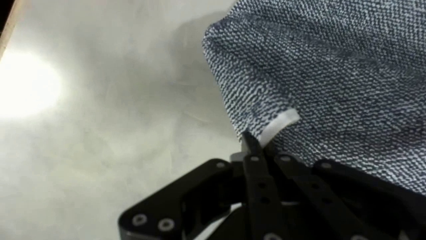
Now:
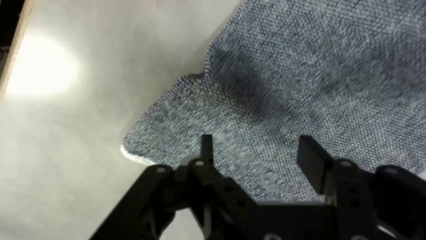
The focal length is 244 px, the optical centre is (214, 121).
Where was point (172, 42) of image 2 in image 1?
[177, 21]
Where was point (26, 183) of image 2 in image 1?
[10, 181]
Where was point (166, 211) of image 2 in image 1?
on the gripper
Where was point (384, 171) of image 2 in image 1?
on the gripper
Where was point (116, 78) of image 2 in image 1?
[117, 59]
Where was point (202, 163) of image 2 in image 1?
on the gripper
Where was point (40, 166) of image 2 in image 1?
[28, 160]
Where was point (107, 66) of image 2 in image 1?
[109, 47]
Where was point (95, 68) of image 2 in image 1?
[96, 49]
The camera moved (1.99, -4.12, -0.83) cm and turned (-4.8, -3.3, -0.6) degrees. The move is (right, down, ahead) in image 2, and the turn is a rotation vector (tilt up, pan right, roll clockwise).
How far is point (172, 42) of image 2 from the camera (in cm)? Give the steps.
Match in image 1: (177, 21)
Lens distortion: small
Corrected for the turn = (177, 21) rotated by (4.8, 3.3, 0.6) degrees = (191, -3)
Disparity in y = -3 - 42 = -45 px
Pixels from centre = -3 - 121 = -124 px
Depth = (focal length · move down - pixels from centre · move ahead) / disparity = (244 · (-4.12) - (-124) · (-0.83)) / (-45) = (-1005.28 - 102.92) / (-45) = -1108.2 / (-45) = 24.6 cm
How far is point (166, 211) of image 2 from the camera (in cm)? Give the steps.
Match in image 1: it moves with the camera, so can't triangulate
Estimated depth ≈ 11.6 cm
